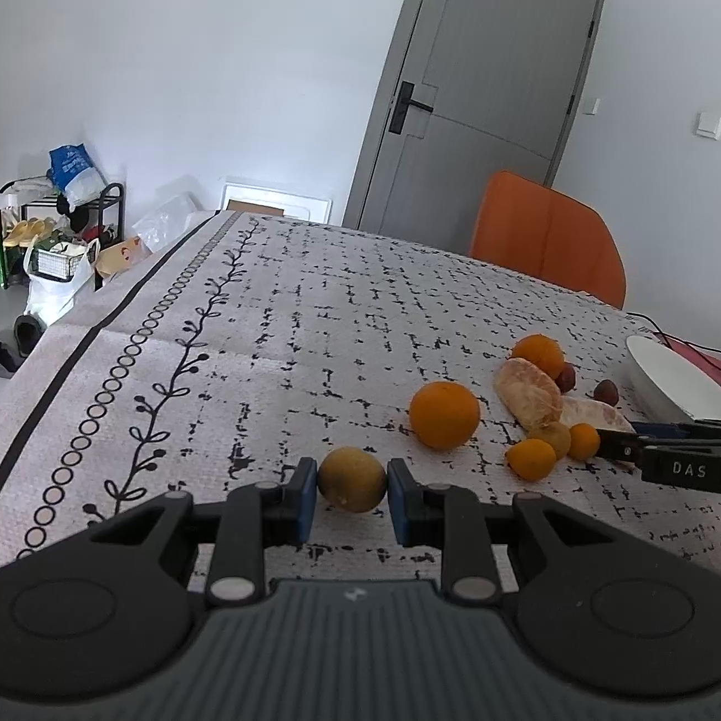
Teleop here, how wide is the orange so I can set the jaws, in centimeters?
Around 3.8 cm
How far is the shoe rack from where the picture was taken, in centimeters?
Around 139.4 cm
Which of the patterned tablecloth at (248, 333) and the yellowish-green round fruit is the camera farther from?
The patterned tablecloth
